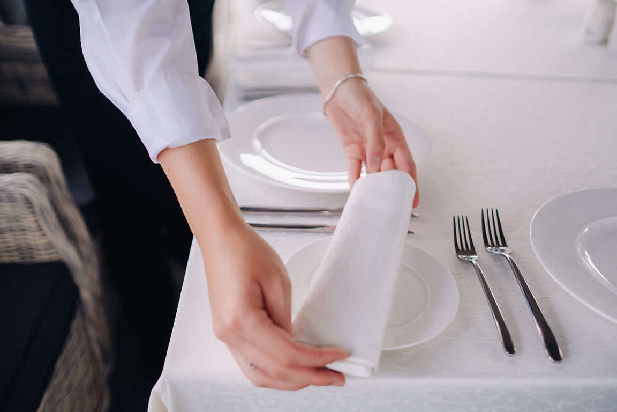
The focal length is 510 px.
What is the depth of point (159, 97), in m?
0.539
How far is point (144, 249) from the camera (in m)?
1.073
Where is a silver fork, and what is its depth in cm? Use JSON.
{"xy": [528, 296], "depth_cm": 56.2}
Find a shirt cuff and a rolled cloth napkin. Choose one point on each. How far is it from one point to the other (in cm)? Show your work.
Shirt cuff: pixel (177, 113), depth ≈ 53.1 cm
Rolled cloth napkin: pixel (360, 273), depth ≈ 49.2 cm
Offset in the image plane ≈ 24.6 cm
Depth offset = 53.1 - 49.2 = 3.9 cm
Straight-line distance = √(offset in the image plane² + depth offset²) = √(24.6² + 3.9²) = 24.9 cm
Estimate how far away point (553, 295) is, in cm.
58.3
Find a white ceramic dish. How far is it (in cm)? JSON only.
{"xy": [298, 143], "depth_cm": 79.5}
